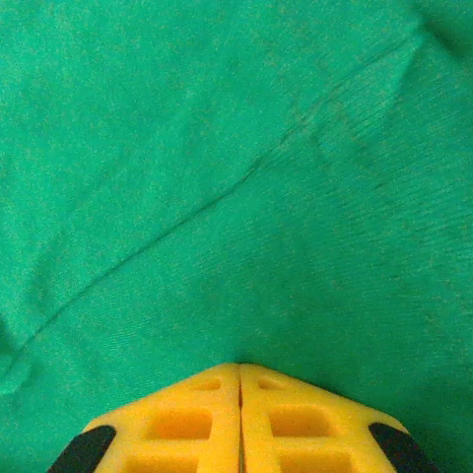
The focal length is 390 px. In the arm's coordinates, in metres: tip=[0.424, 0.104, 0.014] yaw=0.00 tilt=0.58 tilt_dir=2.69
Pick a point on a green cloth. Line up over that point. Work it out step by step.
Green cloth: at (302, 187)
Going straight down, the gripper lands at: (241, 383)
Offset right in the image ≈ 0.015 m
Offset up in the image ≈ 0.048 m
Image right, in the arm's axes = (cos(yaw), sin(yaw)) = (cos(0.00), sin(0.00)) = (1.000, 0.000)
Image up, in the arm's axes = (-sin(yaw), cos(yaw)) = (0.000, 1.000)
Move = offset right × image right + offset up × image up = 0.015 × (1.000, 0.000) + 0.048 × (0.000, 1.000) = (0.015, 0.048) m
Target = tip + move = (0.424, 0.104) + (0.015, 0.048) = (0.439, 0.152) m
Distance to move = √(0.015² + 0.048²) = 0.050 m
Lined up before moving (within 0.02 m)? 0.050 ≥ 0.02, so no
